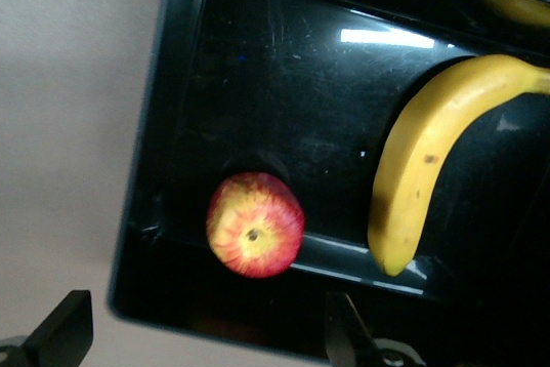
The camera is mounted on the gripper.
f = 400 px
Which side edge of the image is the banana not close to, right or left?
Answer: left
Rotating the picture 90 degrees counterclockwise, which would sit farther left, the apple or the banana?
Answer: the banana
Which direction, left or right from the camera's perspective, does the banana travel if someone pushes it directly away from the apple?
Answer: right
